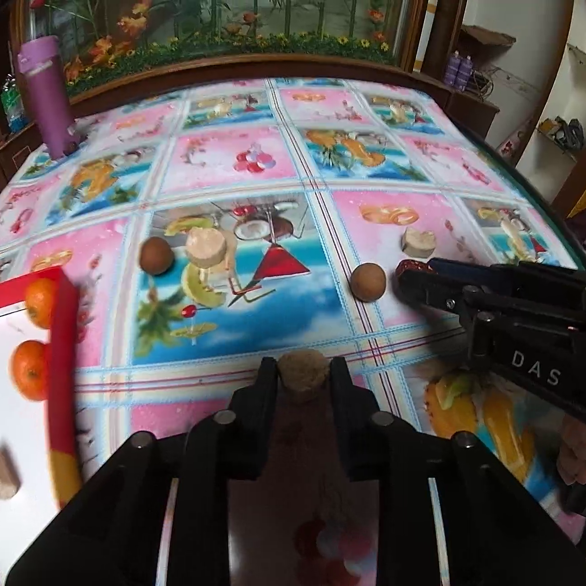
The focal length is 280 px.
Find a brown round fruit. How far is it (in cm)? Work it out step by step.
Position in the image: (368, 281)
Endpoints: (368, 263), (368, 301)
Size in pixels = 301 - 263 = 38 px
Actual size ~ 2.2 cm
Distance = focal length * actual size / size in pixels = 280 * 2.2 / 38 = 16.2 cm
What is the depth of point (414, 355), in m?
0.143
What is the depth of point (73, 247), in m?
0.165
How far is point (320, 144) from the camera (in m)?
0.267
